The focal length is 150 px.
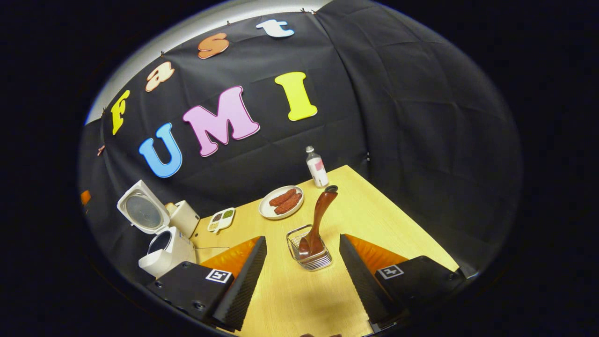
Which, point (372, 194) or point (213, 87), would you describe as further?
point (213, 87)

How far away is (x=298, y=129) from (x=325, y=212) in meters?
0.504

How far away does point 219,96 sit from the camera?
1.956ft

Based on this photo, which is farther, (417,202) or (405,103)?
(417,202)

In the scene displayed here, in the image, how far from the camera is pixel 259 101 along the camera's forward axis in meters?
0.663

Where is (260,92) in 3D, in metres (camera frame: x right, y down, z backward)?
(-0.202, -0.456, -0.645)

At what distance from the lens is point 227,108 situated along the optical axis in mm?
634

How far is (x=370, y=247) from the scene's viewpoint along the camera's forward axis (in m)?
0.101

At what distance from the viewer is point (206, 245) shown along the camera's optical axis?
0.509 metres

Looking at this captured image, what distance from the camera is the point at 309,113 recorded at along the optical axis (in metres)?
0.748

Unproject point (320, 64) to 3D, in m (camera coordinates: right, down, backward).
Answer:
(0.115, -0.699, -0.646)

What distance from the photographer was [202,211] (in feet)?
2.624

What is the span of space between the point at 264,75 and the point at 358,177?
73.6cm

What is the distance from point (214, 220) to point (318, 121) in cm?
82.9

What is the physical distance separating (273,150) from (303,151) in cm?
16.5

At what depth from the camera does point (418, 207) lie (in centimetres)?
63.9

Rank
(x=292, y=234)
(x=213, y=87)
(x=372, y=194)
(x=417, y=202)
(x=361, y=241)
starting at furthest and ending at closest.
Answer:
(x=417, y=202)
(x=213, y=87)
(x=372, y=194)
(x=292, y=234)
(x=361, y=241)

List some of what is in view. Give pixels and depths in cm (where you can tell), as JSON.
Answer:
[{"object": "white box", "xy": [184, 217], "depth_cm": 60.9}, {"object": "wire chopstick holder", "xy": [314, 260]}, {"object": "small bottle", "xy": [316, 169], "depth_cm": 58.6}, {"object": "yellow table", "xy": [375, 210], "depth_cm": 41.3}, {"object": "cooker", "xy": [166, 251]}, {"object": "wooden spoon", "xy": [317, 217], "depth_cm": 28.6}]
